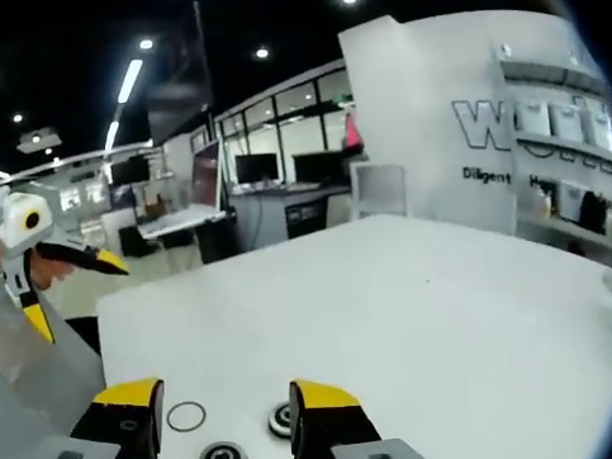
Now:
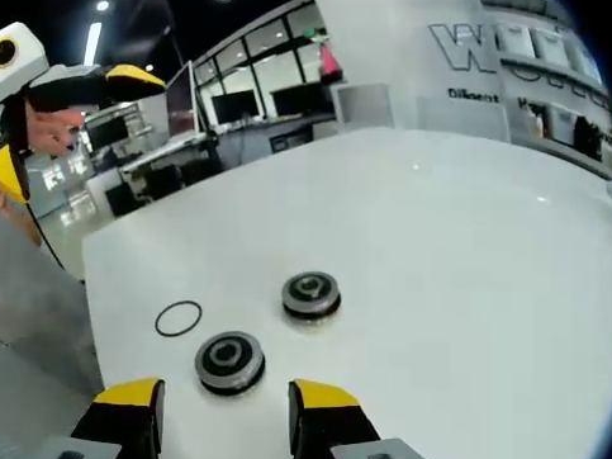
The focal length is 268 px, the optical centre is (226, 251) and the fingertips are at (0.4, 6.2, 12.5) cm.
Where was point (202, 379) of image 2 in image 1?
out of view
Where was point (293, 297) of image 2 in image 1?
[277, 422]
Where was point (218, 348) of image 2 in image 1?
[217, 454]
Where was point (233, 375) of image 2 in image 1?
out of view
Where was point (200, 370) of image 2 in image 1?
out of view
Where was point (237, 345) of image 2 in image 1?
[231, 454]
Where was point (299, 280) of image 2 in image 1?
[283, 409]
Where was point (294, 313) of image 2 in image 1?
[278, 435]
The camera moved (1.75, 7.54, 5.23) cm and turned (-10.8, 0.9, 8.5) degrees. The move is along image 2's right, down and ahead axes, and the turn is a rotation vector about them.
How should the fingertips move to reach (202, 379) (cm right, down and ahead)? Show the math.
In image 1: out of view, so can't triangulate
Estimated depth ≈ 14.4 cm
Right of the camera ≈ -1.4 cm
Down from the camera ≈ 7.5 cm
From the fingertips = (right, down, depth) − fingertips = (-1.4, 7.5, 14.4) − (0.4, 6.2, 12.5) = (-1.8, 1.3, 1.9) cm
If I closed now, would that point be between the fingertips? no
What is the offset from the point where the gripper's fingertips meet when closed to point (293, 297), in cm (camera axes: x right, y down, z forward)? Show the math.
In image 1: (277, 422)
Lens distortion: too large to triangulate
Estimated depth ≈ 18.2 cm
Right of the camera ≈ 4.7 cm
Down from the camera ≈ 3.2 cm
From the fingertips = (right, down, depth) − fingertips = (4.7, 3.2, 18.2) − (0.4, 6.2, 12.5) = (4.3, -3.0, 5.7) cm
If I closed now, would that point be between the fingertips? no
